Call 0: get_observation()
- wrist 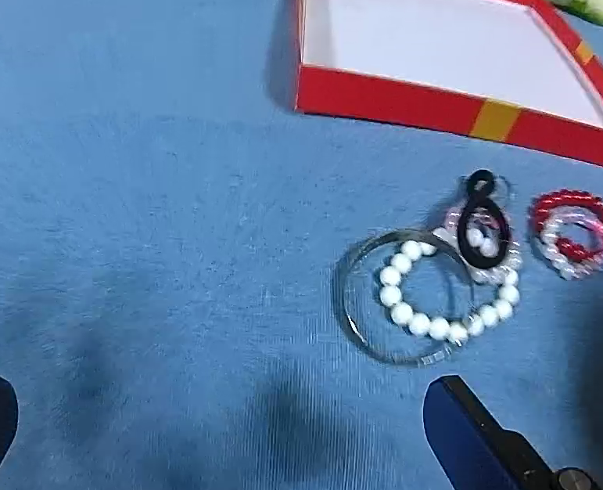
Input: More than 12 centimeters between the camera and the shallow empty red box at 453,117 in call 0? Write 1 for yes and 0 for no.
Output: 1
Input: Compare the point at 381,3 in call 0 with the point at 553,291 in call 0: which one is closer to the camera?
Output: The point at 553,291 in call 0.
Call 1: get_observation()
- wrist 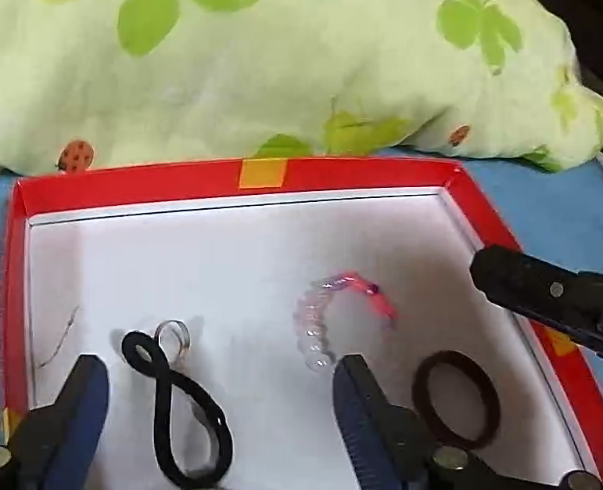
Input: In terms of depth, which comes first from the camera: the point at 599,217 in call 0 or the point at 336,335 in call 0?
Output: The point at 336,335 in call 0.
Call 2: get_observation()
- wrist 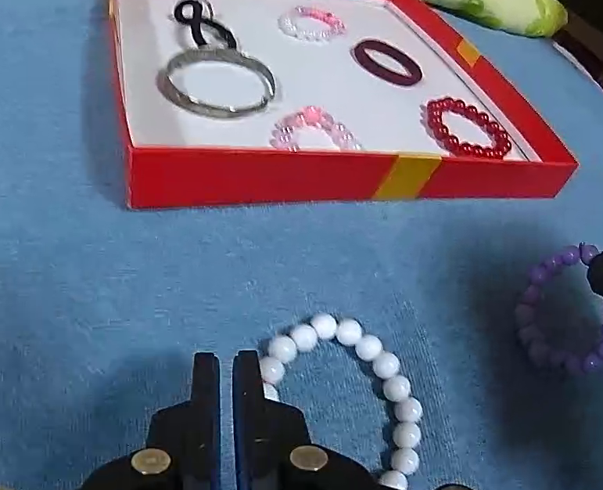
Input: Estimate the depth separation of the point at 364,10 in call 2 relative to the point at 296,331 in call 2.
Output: 22.6 centimeters.
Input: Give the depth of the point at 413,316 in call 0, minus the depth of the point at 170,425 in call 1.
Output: 3.8 centimeters.
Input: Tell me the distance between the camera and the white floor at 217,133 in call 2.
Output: 22.7 centimeters.
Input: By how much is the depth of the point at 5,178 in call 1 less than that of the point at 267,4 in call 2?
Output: 12.4 centimeters.
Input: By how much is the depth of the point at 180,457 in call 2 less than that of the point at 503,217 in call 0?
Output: 15.7 centimeters.
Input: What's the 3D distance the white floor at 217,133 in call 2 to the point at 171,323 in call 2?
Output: 10.5 centimeters.
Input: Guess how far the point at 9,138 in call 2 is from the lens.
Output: 19.6 centimeters.
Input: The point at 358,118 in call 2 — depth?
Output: 26.8 centimeters.
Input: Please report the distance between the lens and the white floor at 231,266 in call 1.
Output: 22.7 centimeters.
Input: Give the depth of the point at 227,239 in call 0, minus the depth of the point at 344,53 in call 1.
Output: -3.7 centimeters.
